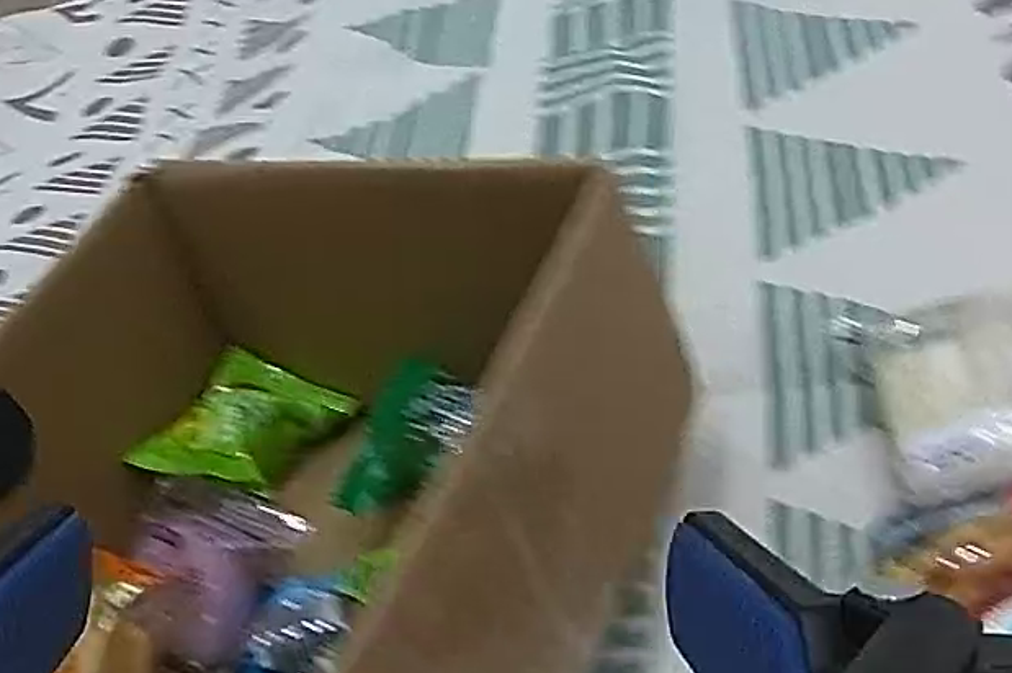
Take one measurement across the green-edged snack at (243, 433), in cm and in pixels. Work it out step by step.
Real size ≈ 3.5 cm
Edges: (201, 393), (285, 474)
Size in pixels = √((285 - 201)² + (474 - 393)²) = 117 px
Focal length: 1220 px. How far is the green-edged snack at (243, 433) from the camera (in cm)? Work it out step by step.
Distance = focal length · real size / size in pixels = 1220 · 3.5 / 117 = 36.5 cm
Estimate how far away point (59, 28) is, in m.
0.74
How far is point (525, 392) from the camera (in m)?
0.24
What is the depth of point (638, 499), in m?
0.28
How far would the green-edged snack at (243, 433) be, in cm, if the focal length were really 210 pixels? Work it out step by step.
Distance = focal length · real size / size in pixels = 210 · 3.5 / 117 = 6.3 cm
